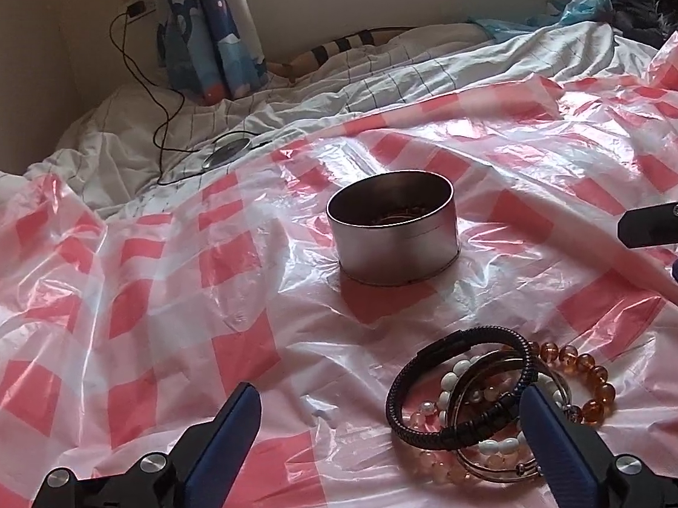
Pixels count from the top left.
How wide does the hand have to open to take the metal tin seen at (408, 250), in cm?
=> about 8.8 cm
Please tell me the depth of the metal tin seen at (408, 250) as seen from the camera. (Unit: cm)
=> about 25.1 cm
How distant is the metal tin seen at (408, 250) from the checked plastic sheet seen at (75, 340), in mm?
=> about 309 mm
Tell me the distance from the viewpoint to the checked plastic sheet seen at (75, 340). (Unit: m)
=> about 0.251 m
